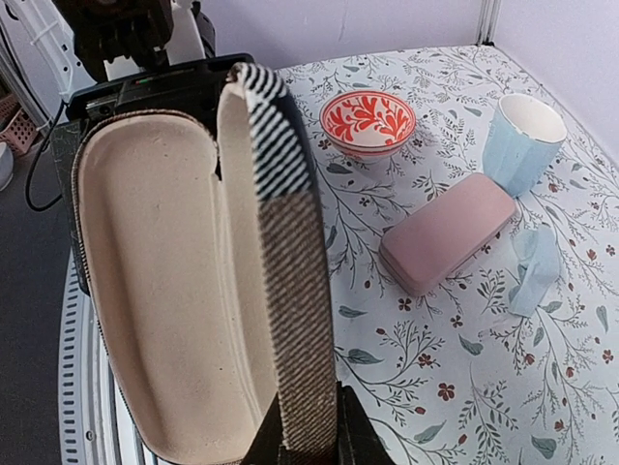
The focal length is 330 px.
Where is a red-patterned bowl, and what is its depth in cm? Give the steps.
Location: (366, 123)
Edges: (321, 124), (415, 124)
Size in the image = 415 - 321 = 94 px
Real size ~ 11.2 cm
Depth = focal length * real size / size in the image = 330 * 11.2 / 94 = 39.3 cm
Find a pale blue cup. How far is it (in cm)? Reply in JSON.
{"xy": [513, 165], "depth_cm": 30.0}
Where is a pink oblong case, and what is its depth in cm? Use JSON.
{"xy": [448, 230], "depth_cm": 30.9}
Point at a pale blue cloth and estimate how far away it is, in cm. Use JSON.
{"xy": [536, 247], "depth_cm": 28.1}
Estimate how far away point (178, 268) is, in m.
0.116
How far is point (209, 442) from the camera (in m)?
0.129
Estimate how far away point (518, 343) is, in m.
0.266
